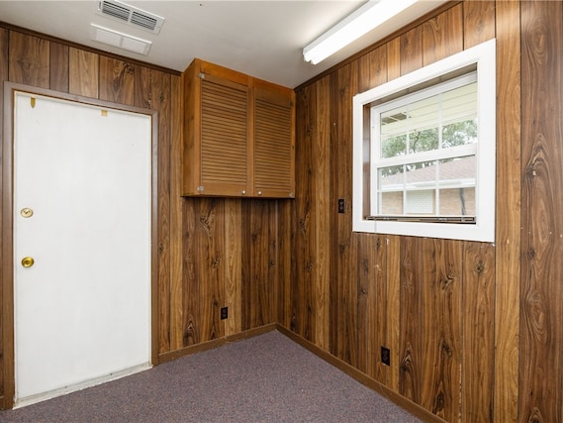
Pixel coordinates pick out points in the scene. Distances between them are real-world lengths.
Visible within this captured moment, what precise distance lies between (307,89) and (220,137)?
37.8 inches

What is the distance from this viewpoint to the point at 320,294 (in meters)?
2.63

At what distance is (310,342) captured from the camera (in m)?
2.71

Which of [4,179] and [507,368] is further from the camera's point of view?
[4,179]

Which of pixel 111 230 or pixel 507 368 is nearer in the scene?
pixel 507 368

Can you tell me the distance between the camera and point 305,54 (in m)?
2.10

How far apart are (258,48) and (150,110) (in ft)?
3.38

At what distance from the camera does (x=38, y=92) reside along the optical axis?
2.09m

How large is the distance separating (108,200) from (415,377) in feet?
8.29

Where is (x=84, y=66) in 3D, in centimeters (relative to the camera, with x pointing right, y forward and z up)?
(-144, 224, 106)

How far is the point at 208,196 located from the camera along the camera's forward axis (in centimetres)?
266

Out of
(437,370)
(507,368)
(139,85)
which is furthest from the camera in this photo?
(139,85)

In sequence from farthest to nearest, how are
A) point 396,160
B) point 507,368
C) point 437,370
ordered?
point 396,160 > point 437,370 > point 507,368

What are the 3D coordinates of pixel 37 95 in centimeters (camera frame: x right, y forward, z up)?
(-166, 210, 79)

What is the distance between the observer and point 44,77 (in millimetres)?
2112

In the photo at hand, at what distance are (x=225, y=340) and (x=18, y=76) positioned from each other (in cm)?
259

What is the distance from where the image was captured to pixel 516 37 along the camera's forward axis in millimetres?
1388

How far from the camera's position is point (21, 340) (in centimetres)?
207

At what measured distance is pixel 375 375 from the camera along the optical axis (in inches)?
82.7

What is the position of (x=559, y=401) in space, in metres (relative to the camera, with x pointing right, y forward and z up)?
(1.23, 1.25, -0.84)

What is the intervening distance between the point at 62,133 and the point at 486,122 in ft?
8.92

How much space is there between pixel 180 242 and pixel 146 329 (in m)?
0.76
